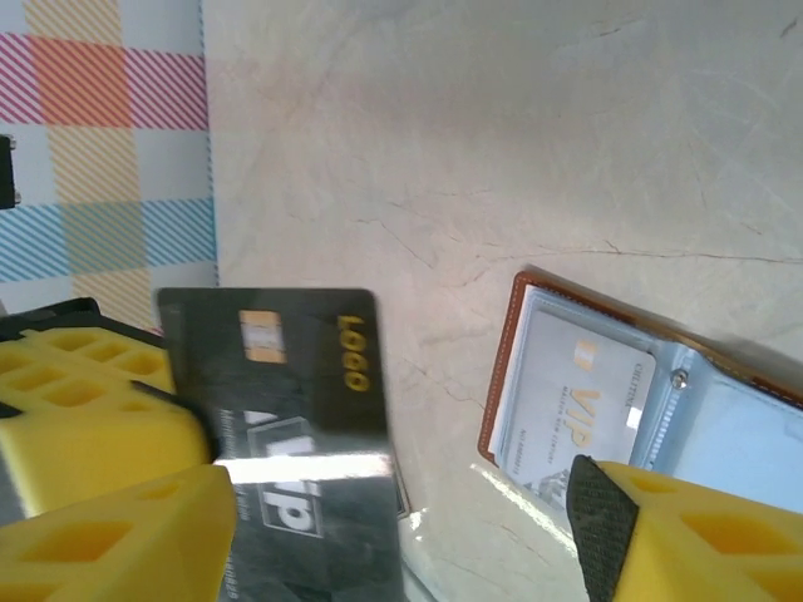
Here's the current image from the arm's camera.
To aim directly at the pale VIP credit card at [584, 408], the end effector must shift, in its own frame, down.
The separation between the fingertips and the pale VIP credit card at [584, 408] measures 13.0 centimeters.
